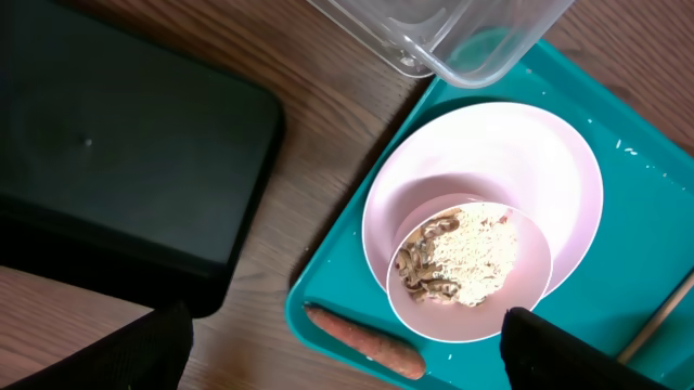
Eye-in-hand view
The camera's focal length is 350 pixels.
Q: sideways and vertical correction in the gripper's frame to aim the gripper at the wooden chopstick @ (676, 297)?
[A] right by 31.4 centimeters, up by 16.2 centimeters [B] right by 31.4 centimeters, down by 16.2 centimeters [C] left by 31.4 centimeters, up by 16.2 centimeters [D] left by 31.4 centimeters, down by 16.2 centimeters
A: [B] right by 31.4 centimeters, down by 16.2 centimeters
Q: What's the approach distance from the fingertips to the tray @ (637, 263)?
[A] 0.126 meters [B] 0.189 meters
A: [B] 0.189 meters
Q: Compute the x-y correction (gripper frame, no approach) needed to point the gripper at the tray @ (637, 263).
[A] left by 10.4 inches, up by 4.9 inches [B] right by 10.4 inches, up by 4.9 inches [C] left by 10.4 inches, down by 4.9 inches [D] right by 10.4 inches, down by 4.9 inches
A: [D] right by 10.4 inches, down by 4.9 inches
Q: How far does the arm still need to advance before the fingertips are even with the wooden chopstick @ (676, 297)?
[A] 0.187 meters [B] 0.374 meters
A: [A] 0.187 meters
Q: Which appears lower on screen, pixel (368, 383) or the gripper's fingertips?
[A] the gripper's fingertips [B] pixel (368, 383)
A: [B] pixel (368, 383)
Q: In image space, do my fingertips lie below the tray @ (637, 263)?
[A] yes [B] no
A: [A] yes
